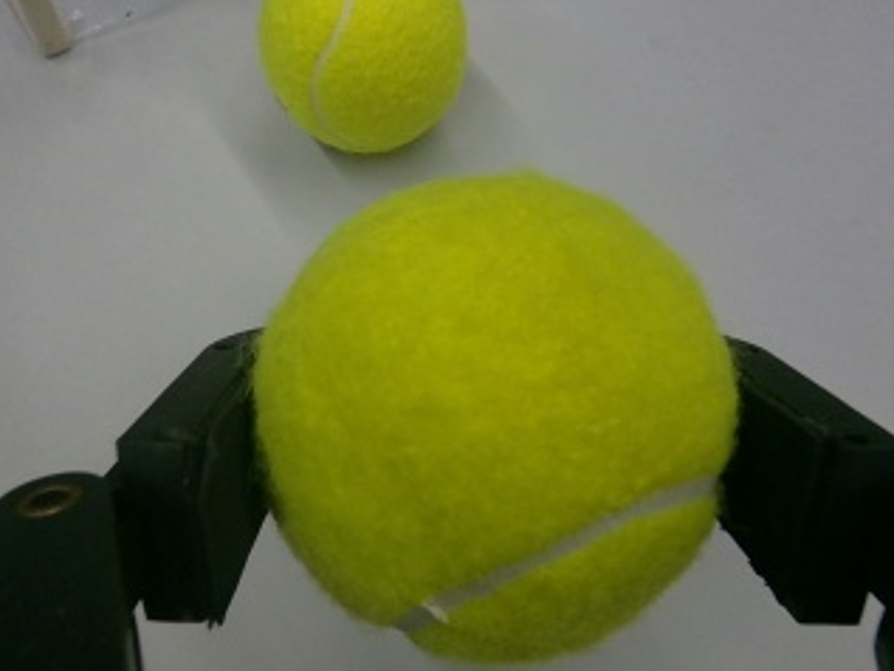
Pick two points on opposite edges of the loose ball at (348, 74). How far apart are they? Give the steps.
Actual size ≈ 6.0 cm
Opposite edges: (266, 74), (463, 74)
Size in the image = 463 − 266 = 197 px
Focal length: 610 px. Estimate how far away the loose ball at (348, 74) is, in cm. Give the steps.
Depth = focal length × actual size ÷ size in the image = 610 × 6.0 ÷ 197 = 18.6 cm
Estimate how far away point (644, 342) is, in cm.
7.2
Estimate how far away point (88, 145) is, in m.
0.216
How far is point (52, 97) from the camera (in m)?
0.223
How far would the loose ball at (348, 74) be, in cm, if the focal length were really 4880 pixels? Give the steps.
Depth = focal length × actual size ÷ size in the image = 4880 × 6.0 ÷ 197 = 148.6 cm
